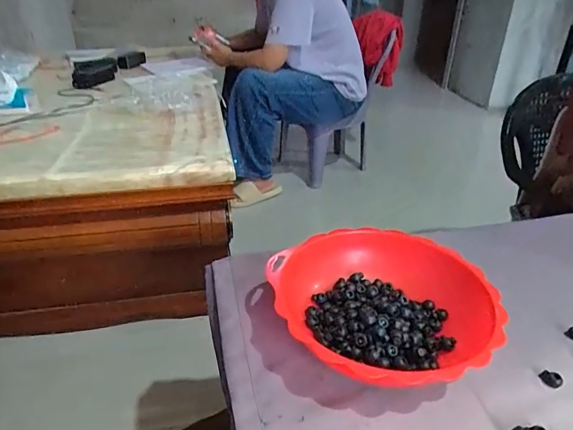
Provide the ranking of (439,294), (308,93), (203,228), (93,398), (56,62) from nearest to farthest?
(439,294), (203,228), (93,398), (308,93), (56,62)

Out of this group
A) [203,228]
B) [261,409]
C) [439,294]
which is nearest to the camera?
[261,409]

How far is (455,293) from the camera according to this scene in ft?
1.791

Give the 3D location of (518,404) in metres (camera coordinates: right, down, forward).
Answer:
(0.238, 0.195, 0.461)

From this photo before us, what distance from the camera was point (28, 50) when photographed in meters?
2.173

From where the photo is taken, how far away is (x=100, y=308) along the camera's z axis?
4.115 feet

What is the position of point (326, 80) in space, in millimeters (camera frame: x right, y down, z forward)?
(163, -555, 1832)

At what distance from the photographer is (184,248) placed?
1.192 meters

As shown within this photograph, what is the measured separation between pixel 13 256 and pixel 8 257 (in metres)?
0.014

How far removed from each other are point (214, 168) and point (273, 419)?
0.736m

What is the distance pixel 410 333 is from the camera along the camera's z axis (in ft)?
1.607

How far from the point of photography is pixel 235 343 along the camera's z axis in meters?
0.517

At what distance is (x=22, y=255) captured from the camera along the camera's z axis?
1110 mm

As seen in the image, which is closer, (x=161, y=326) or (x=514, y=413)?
(x=514, y=413)

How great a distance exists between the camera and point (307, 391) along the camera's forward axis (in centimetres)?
46.6

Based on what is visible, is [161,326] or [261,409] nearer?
[261,409]

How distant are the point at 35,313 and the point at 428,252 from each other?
112.1 centimetres

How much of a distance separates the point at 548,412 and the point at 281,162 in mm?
2129

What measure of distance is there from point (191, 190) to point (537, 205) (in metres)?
0.818

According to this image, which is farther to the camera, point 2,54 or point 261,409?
point 2,54

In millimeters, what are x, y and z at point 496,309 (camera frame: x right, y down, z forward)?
(223, 101, 476)

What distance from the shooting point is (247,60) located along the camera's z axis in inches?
67.00

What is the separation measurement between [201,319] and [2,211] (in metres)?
0.599
